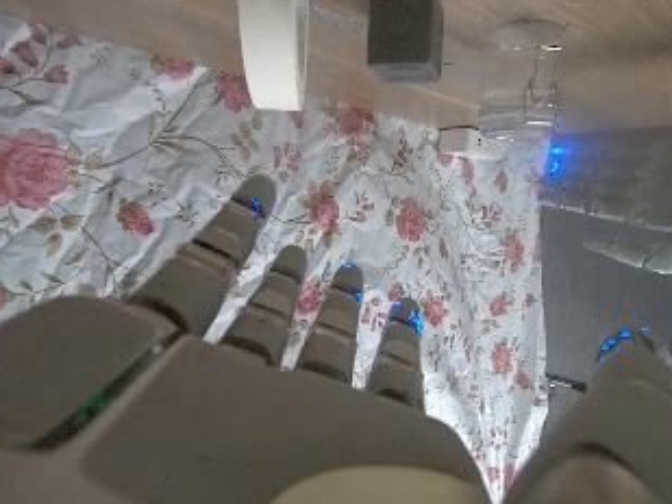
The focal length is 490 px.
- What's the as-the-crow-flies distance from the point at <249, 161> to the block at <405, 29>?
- The distance is about 35.4 centimeters.
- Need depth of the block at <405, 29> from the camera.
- It's about 38.0 centimeters away.
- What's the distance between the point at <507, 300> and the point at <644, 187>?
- The distance is about 67.1 centimeters.
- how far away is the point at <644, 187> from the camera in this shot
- The depth is 47.9 centimeters.
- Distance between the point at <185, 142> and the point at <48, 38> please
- 17.0 centimeters
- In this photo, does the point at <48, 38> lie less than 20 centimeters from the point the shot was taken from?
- No
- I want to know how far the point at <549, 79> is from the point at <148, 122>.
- approx 45.8 centimeters
